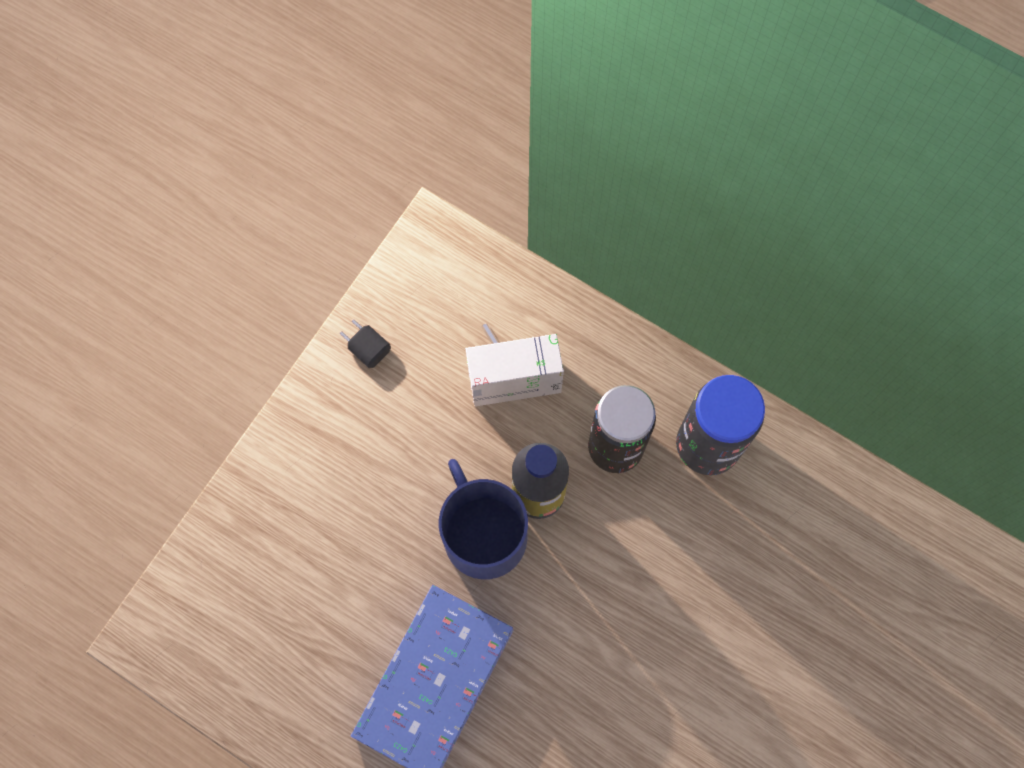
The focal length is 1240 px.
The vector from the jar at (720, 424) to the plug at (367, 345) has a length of 1.3 feet.
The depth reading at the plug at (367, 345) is 4.5 feet.
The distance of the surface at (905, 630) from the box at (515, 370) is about 1.6 feet.
